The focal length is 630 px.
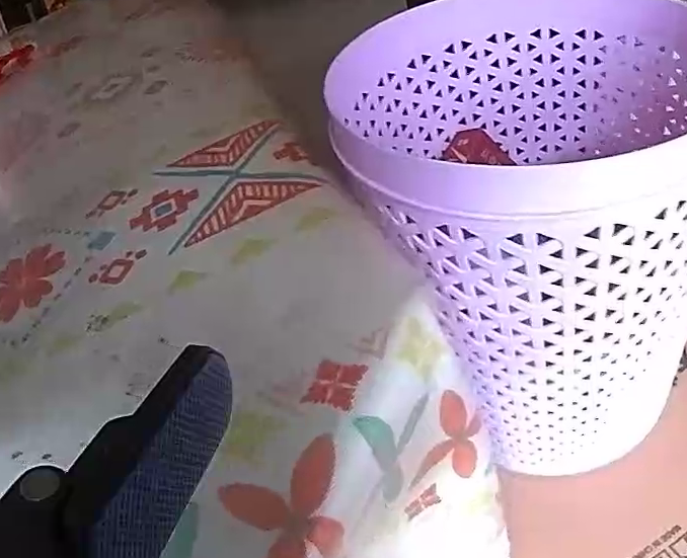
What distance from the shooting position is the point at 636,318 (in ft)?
0.848

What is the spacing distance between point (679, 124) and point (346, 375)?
26.4 cm

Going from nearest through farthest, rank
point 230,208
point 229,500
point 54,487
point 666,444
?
point 54,487 → point 229,500 → point 230,208 → point 666,444

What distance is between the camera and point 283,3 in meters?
2.812

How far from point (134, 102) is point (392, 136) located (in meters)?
0.190

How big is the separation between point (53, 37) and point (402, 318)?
64.8 centimetres

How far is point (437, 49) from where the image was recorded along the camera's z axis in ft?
1.192

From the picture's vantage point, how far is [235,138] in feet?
1.085

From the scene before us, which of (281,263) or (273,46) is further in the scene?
(273,46)

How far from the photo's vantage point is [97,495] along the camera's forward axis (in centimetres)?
7.9

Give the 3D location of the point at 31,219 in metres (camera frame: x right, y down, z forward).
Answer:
(-0.186, -0.027, 0.335)

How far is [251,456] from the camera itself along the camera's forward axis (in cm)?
18.5

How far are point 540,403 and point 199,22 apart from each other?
1.389ft

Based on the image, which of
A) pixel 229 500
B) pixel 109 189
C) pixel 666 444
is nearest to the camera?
pixel 229 500

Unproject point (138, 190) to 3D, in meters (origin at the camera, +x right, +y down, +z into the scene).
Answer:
(-0.111, -0.043, 0.319)

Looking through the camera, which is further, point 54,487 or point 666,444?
point 666,444

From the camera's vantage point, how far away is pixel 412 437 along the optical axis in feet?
0.658

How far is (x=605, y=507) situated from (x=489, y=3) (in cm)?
32.8

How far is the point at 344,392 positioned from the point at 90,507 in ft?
0.398

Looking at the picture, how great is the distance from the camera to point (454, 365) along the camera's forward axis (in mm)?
218

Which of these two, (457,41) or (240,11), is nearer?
(457,41)

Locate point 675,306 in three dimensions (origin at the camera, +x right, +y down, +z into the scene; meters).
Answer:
(0.156, 0.017, 0.268)

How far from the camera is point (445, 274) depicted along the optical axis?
261 mm
